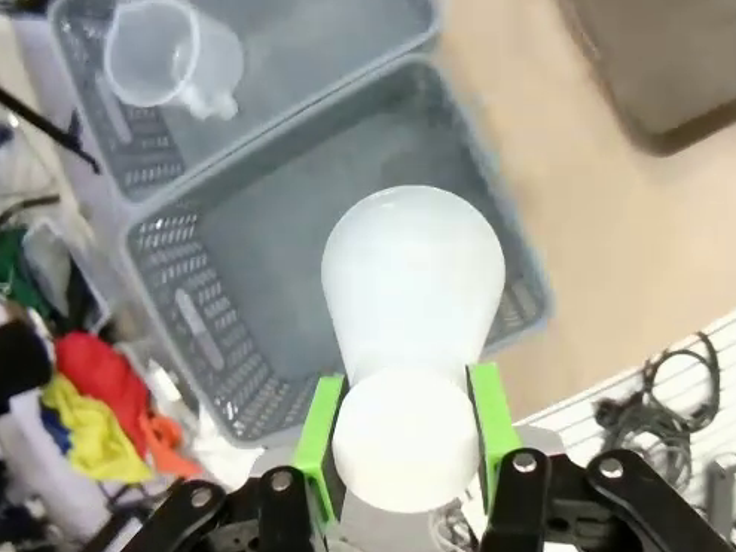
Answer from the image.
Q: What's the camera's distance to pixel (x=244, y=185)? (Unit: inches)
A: Roughly 20.3 in.
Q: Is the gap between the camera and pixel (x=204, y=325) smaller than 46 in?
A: Yes.
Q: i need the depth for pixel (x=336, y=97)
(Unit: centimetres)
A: Roughly 37.7 cm.
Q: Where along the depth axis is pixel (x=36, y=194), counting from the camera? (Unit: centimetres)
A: Roughly 153.3 cm.
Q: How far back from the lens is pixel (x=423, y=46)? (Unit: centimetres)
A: Roughly 36.8 cm.
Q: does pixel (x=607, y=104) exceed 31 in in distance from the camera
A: No.
